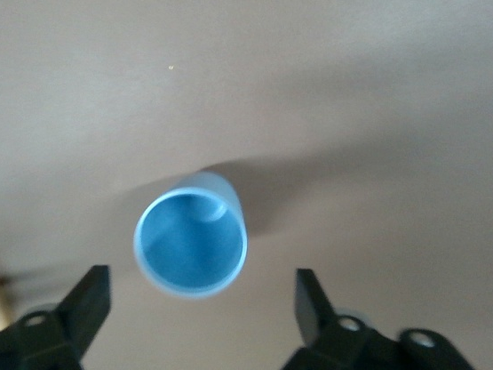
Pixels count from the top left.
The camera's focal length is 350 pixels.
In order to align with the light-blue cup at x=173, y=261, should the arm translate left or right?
Left.
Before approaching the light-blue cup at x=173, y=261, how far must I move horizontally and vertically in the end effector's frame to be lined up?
Left: 3.0cm / down: 2.6cm.
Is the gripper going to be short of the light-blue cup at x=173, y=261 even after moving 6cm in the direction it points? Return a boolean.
True
